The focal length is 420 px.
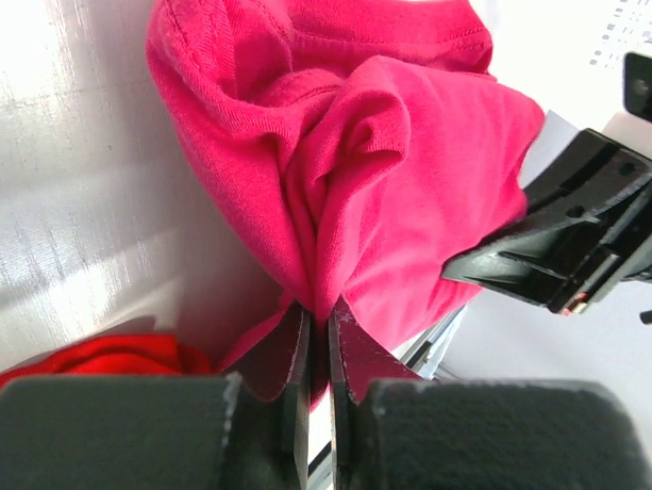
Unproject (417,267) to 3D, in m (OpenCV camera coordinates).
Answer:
(0.043, 0.011, 0.199)

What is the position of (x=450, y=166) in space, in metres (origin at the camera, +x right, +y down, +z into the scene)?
(0.053, -0.033, 0.177)

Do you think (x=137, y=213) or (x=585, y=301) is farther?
(x=585, y=301)

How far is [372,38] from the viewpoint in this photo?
15.7cm

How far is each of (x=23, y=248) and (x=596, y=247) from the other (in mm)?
271

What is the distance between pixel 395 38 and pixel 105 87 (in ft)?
0.36

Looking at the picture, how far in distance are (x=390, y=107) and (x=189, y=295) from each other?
0.351 ft

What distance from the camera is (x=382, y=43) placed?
161 mm

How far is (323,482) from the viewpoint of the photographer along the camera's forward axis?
1.842 ft

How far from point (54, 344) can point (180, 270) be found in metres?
0.05

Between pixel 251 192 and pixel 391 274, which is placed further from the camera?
pixel 391 274

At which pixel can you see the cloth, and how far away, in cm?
[377, 169], 11.7 cm

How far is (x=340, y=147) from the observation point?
11.8 centimetres

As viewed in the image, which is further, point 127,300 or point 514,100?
point 514,100

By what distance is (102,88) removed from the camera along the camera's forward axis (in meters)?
0.10

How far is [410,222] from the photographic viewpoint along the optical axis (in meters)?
0.18

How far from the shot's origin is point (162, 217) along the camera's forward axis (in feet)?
0.45

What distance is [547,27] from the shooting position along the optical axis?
387mm
